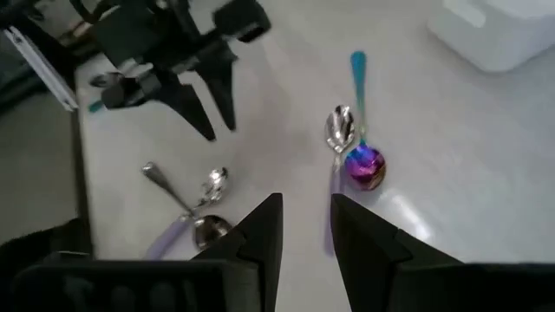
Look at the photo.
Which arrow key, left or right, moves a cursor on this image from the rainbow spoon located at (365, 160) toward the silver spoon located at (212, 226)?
Left.
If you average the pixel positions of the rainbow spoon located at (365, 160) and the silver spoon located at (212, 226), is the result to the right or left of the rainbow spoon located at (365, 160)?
Left.
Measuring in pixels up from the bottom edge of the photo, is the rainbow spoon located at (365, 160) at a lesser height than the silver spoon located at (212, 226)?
No.
